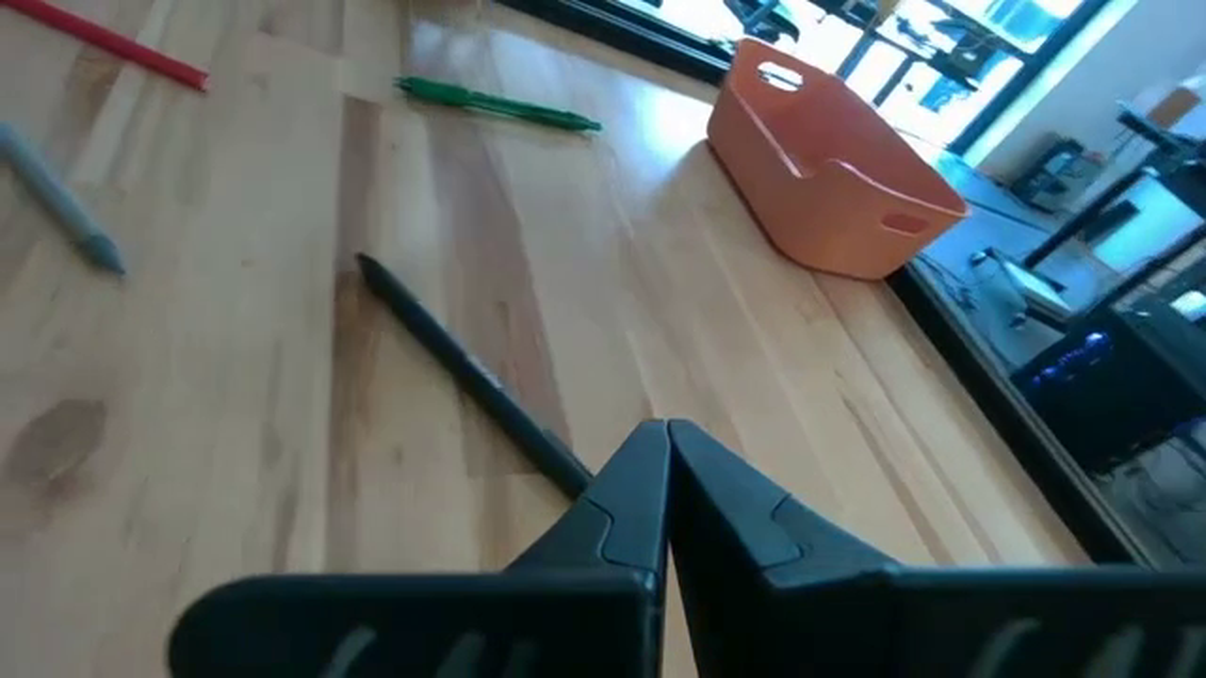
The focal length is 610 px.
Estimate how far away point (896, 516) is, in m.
0.296
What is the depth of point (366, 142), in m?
0.305
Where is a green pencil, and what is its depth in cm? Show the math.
Position in the image: (502, 104)
Edge pixels: (396, 83), (600, 129)
Size in the image = sqrt((600 - 396)**2 + (129 - 83)**2) = 209 px
True size ~ 13.8 cm
Depth = focal length * true size / size in the image = 610 * 13.8 / 209 = 40.3 cm
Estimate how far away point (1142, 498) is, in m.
2.328
